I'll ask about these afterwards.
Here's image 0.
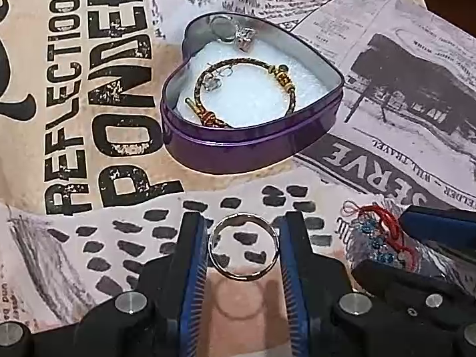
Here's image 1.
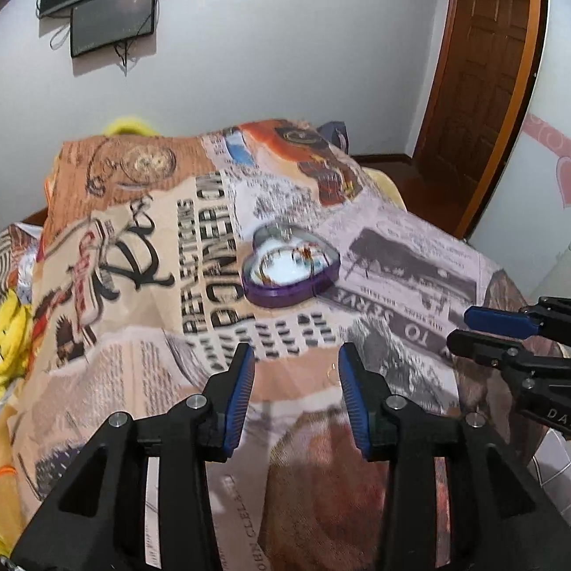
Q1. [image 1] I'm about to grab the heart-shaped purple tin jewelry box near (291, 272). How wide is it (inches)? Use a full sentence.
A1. Width-wise, the heart-shaped purple tin jewelry box near (291, 272) comes in at 3.7 in.

